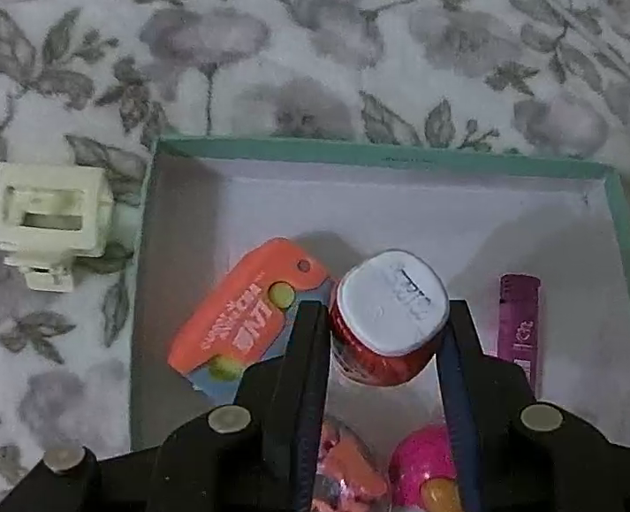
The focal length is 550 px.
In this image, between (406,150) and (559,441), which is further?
(406,150)

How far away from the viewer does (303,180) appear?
0.835 feet

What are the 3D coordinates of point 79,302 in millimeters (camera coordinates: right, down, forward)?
(-103, 23, 224)

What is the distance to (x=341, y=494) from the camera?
0.620 ft

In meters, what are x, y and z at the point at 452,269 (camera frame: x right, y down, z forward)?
(0.065, 0.007, 0.252)

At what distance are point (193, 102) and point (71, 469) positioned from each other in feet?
0.724

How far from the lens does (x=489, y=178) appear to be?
0.856ft

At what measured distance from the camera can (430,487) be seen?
0.181 metres

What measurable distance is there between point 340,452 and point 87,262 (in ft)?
0.443

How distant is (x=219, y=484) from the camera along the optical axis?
75 mm

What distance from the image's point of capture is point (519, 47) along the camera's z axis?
315 mm

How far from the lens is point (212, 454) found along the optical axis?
3.11 inches

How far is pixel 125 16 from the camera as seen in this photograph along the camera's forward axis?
0.270 metres

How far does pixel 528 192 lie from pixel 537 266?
0.041 meters

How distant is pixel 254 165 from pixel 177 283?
63 millimetres

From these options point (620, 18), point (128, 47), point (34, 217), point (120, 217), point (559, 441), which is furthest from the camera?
point (620, 18)

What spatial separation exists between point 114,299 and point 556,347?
20.7cm

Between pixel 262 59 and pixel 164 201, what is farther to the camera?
pixel 262 59

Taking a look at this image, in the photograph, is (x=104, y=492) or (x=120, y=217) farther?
(x=120, y=217)

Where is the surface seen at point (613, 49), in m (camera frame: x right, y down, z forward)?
(0.220, -0.148, 0.335)

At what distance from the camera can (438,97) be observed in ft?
0.952

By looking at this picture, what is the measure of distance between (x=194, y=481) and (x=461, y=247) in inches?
8.15

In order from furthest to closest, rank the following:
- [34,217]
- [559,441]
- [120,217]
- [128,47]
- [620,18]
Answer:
[620,18] > [128,47] > [120,217] > [34,217] > [559,441]
